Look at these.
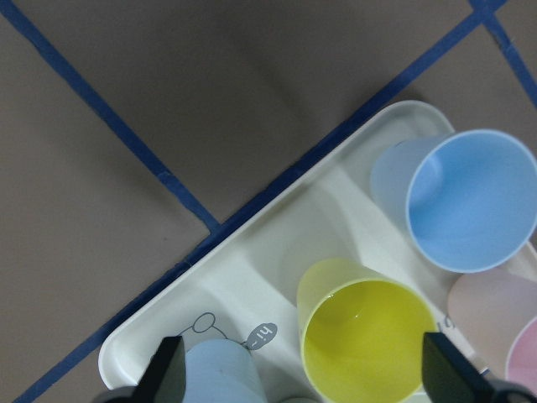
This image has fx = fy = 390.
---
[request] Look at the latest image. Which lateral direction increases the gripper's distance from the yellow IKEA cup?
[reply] Left
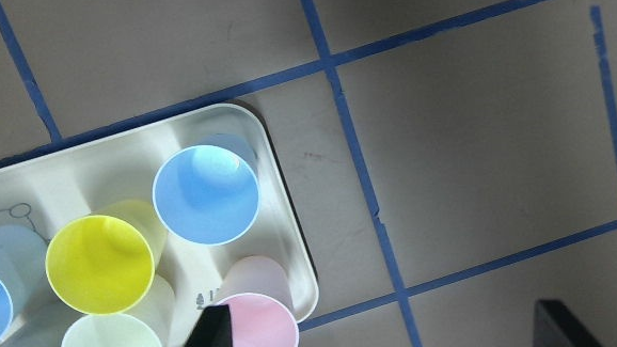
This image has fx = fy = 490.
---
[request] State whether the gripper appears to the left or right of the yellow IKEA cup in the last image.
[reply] Right
